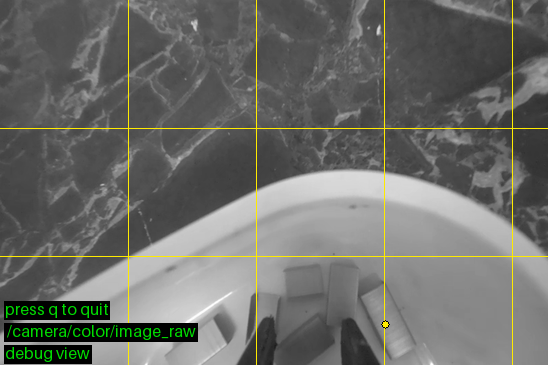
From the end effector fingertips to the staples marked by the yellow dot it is thirty-six millimetres.
